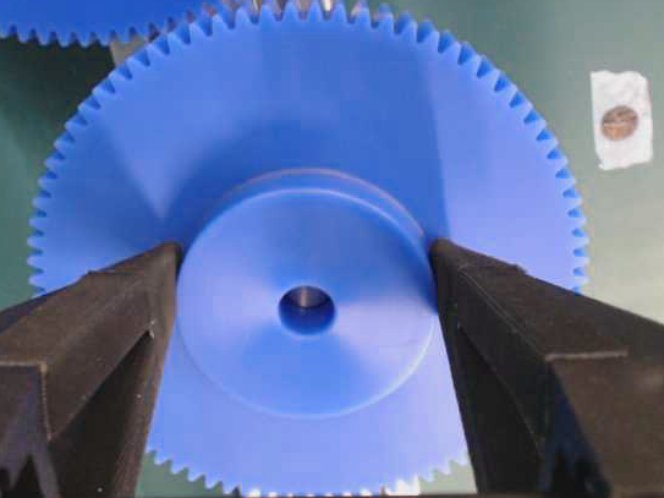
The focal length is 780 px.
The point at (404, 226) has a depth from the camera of 153 millimeters.
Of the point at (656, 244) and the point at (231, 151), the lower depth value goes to the point at (231, 151).
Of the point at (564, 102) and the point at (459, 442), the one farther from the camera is the point at (564, 102).
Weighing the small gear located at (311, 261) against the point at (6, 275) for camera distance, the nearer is the small gear located at (311, 261).
